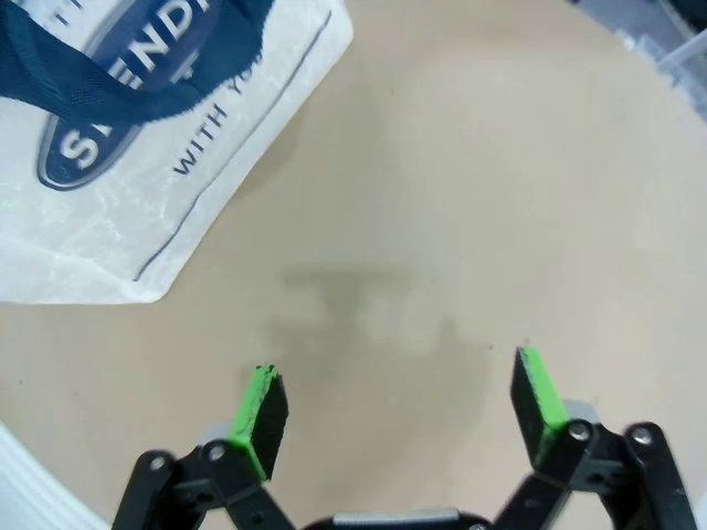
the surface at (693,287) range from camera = 291mm
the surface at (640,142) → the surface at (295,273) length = 336mm
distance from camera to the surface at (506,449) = 251mm
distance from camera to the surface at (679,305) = 286mm
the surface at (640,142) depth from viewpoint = 302mm
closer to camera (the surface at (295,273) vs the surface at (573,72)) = the surface at (295,273)
